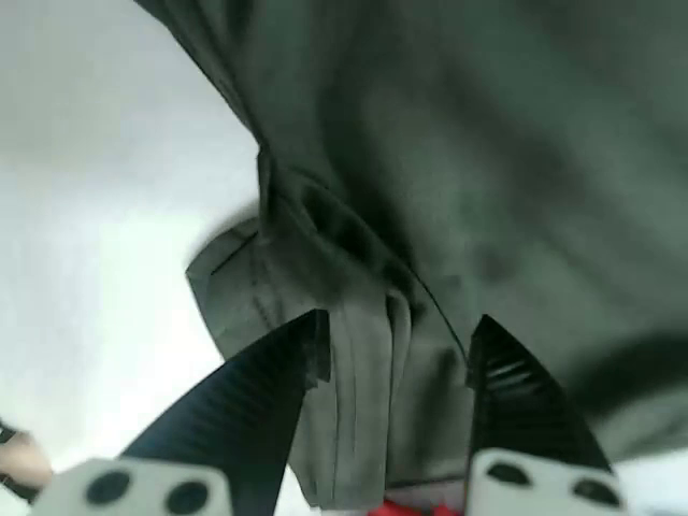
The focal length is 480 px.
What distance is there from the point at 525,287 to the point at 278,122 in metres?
0.088

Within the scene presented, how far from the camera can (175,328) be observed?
0.515 ft

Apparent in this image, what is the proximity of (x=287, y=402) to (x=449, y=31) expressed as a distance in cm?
9.4

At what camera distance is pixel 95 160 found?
0.444 ft

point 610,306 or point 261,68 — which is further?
point 610,306

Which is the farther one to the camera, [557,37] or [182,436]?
[557,37]

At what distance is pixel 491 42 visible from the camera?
117 millimetres

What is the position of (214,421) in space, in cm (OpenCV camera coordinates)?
(-2.6, 3.0, 8.9)

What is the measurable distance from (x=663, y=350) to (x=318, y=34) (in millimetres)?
139

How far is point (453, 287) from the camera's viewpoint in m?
0.149

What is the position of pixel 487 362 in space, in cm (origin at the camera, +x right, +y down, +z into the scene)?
(2.9, 2.3, 10.5)

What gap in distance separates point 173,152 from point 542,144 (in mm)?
100

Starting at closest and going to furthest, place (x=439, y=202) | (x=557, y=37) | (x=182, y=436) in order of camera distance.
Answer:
(x=182, y=436), (x=557, y=37), (x=439, y=202)

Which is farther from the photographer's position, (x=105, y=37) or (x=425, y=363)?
(x=425, y=363)

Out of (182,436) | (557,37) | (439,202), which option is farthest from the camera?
(439,202)

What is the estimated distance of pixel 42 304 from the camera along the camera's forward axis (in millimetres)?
154

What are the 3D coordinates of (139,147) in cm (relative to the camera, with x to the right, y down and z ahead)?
(-5.9, -3.0, 13.4)

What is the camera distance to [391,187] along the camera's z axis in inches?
5.39

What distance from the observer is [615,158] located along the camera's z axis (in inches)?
5.05

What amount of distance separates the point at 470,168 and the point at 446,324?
0.163ft

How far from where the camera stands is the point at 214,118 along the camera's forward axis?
130mm

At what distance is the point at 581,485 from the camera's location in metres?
0.071

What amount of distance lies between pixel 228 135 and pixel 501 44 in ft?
0.241
